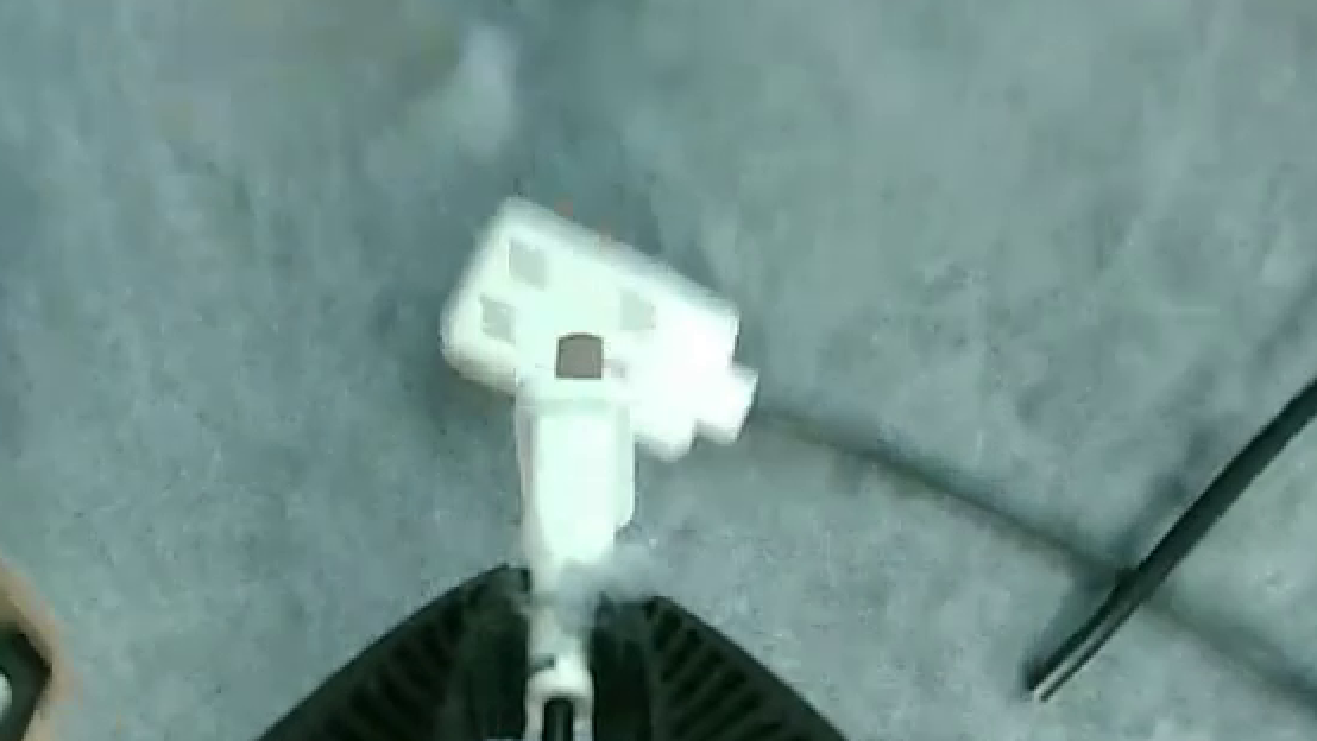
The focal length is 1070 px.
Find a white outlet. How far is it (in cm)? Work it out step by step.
Location: (545, 276)
Opposite edges: (465, 273), (747, 405)
Size in pixels = sqrt((747 - 465)^2 + (405 - 273)^2) = 311 px
Real size ≈ 5.6 cm
Depth = focal length * real size / size in pixels = 1070 * 5.6 / 311 = 19.3 cm
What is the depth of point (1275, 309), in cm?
20.9
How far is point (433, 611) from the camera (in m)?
0.120
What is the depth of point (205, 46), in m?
0.212
